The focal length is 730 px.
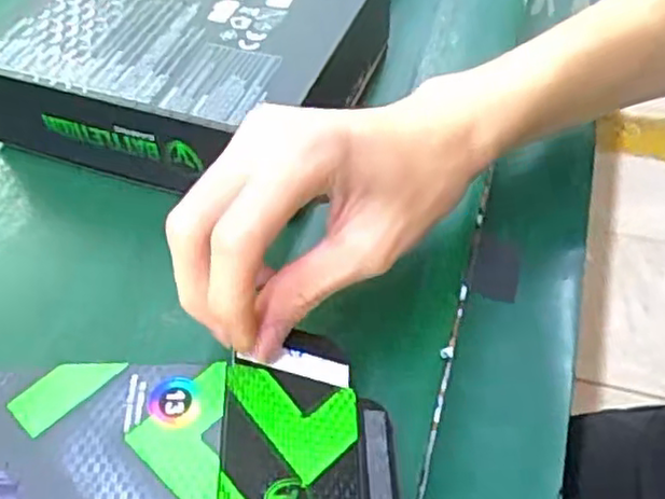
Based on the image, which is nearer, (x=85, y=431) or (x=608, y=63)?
(x=85, y=431)

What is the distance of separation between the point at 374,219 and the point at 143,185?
0.16 metres

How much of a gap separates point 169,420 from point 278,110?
0.12m

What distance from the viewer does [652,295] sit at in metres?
1.21

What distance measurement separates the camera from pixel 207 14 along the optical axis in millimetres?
383

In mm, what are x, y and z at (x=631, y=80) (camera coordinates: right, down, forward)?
(139, -79, 347)

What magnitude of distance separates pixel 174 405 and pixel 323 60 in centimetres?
18.7

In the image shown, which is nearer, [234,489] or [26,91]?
[234,489]

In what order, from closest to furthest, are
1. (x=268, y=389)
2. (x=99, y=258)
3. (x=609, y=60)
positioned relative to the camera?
(x=268, y=389) < (x=609, y=60) < (x=99, y=258)

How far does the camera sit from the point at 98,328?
0.35 metres

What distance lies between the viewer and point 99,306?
35.4cm

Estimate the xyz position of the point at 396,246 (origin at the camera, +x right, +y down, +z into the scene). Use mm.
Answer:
(23, -1, 273)

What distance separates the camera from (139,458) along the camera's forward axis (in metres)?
0.24

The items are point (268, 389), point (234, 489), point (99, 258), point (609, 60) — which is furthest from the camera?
point (99, 258)

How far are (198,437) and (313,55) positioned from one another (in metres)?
0.20

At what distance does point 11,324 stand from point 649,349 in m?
1.02

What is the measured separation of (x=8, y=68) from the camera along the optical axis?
0.36 meters

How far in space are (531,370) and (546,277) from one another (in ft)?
0.17

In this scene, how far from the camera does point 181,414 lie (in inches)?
9.76

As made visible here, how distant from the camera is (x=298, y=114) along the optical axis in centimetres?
26.6

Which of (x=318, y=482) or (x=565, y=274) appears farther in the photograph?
(x=565, y=274)

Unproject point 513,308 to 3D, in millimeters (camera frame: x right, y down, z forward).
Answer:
(81, 27, 332)

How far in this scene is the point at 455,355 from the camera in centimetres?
32.1
